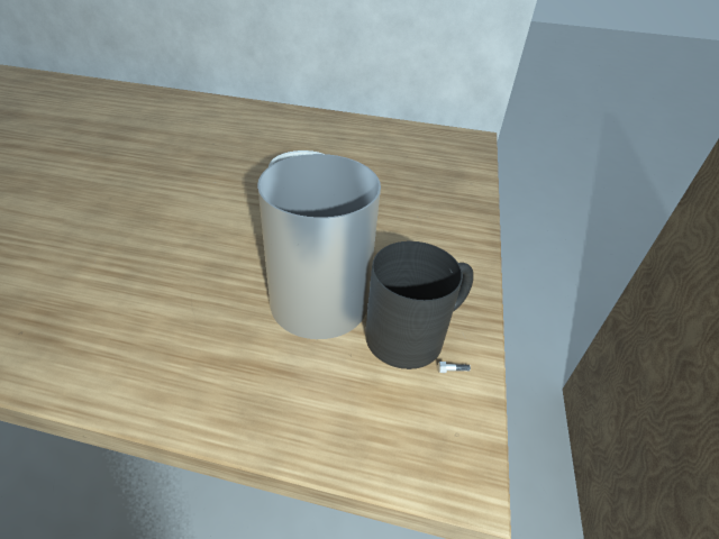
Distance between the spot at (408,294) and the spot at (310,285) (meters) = 0.11
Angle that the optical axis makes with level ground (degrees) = 41
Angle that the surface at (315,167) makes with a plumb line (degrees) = 0
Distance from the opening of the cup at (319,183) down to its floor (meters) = 0.13
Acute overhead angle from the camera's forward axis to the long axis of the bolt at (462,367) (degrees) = 86
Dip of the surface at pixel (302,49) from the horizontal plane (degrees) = 90
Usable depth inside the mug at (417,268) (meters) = 0.08
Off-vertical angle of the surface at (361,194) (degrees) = 0
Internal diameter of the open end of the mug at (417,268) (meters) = 0.07
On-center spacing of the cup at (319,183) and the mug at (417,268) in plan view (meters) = 0.09
